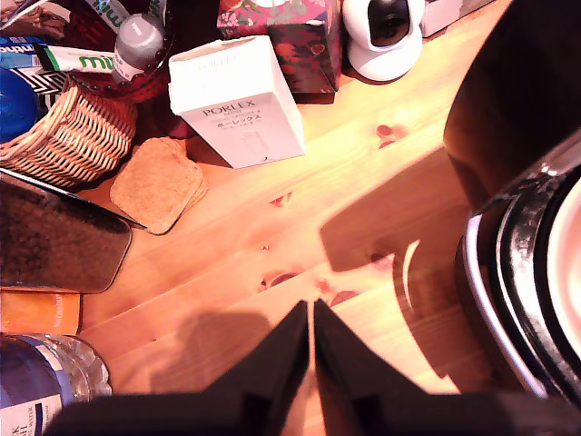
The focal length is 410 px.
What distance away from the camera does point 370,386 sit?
0.080m

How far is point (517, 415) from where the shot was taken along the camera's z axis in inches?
2.06

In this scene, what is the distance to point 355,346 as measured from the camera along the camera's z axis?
0.097m

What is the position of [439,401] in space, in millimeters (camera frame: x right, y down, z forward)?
(20, 25, 55)

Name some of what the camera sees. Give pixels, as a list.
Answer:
- white PORLEX box [236, 101]
- black lid [522, 101]

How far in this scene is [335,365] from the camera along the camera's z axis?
3.53 inches

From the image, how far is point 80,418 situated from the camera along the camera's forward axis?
0.055m

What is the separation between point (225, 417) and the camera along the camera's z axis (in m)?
0.054

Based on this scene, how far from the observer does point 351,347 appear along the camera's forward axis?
0.097m

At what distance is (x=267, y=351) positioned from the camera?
96 millimetres

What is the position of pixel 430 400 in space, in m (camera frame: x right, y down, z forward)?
(0.019, 0.025, 0.056)
